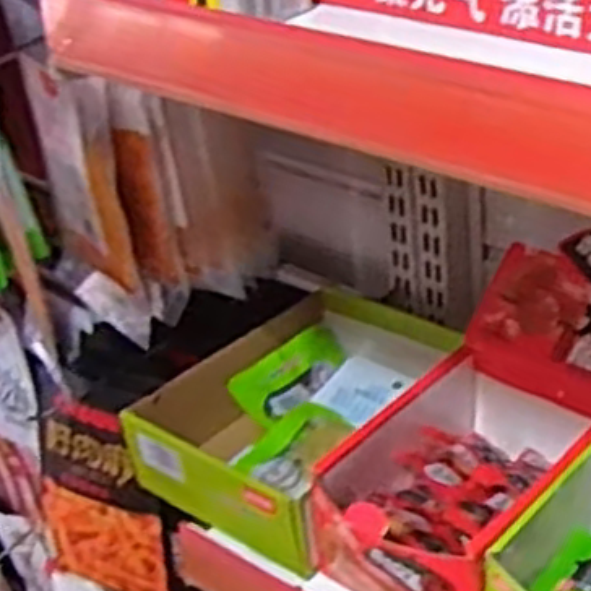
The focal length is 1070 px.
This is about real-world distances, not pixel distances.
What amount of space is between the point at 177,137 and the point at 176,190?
1.41 inches

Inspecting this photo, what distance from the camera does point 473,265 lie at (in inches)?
32.61

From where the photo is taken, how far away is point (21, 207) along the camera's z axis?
2.567 ft

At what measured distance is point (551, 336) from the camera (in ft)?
2.217

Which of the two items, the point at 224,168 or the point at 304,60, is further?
the point at 224,168

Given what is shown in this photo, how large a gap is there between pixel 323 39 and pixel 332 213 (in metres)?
0.420

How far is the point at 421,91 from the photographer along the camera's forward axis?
500mm

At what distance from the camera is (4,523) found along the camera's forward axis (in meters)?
1.141

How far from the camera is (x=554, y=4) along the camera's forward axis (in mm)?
432

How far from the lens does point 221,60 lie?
1.561ft

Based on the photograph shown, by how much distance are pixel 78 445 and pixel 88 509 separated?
0.050 meters

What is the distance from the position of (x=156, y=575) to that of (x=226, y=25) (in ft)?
1.696

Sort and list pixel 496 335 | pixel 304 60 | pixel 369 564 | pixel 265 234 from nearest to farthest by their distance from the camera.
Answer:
pixel 304 60, pixel 369 564, pixel 496 335, pixel 265 234

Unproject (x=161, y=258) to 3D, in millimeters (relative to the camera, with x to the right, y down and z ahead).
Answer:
(-87, -24, 732)

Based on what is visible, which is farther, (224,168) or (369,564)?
(224,168)

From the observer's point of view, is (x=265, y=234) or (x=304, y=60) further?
(x=265, y=234)

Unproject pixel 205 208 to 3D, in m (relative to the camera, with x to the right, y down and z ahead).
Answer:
(-0.059, -0.058, 0.739)

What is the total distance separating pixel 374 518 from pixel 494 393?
186 mm

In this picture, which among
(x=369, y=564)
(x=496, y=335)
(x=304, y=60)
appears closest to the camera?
(x=304, y=60)

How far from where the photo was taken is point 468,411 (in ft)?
2.411

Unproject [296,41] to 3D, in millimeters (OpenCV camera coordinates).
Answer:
(1, -114, 486)

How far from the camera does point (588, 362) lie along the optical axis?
0.657m

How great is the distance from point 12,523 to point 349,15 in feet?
2.574
